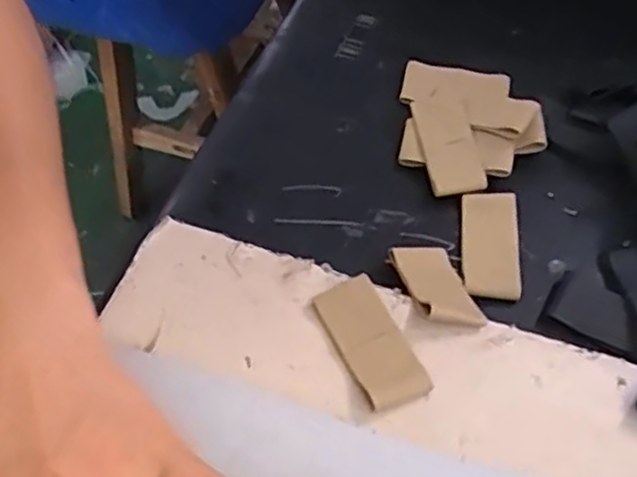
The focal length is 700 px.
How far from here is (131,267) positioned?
0.331 m

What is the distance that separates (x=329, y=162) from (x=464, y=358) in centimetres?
14.6

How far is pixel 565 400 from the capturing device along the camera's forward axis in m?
0.289

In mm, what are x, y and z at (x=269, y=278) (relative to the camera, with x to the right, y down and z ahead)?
(-23, 19, 325)

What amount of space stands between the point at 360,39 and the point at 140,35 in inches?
12.56

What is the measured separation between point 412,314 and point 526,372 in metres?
0.054

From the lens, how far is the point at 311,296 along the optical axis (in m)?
0.317

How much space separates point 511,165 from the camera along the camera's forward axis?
0.373 metres

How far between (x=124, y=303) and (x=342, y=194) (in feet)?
0.432

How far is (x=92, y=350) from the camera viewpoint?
0.249 meters

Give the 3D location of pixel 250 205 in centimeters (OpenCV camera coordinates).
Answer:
(-3.7, -1.8, 38.0)

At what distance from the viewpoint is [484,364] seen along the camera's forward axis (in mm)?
298

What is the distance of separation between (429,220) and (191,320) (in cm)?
13.6

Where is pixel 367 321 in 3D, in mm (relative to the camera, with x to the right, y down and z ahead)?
(21, 36, 304)

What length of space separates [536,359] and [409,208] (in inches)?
4.33

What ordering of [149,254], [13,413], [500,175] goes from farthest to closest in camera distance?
[500,175]
[149,254]
[13,413]

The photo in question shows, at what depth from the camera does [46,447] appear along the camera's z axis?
0.213 meters

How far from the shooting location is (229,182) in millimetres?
386

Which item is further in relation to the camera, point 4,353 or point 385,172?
point 385,172

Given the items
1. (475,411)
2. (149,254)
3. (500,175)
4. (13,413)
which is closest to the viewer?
(13,413)

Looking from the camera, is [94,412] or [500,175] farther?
[500,175]

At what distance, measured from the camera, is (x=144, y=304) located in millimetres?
322

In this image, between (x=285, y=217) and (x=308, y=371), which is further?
(x=285, y=217)
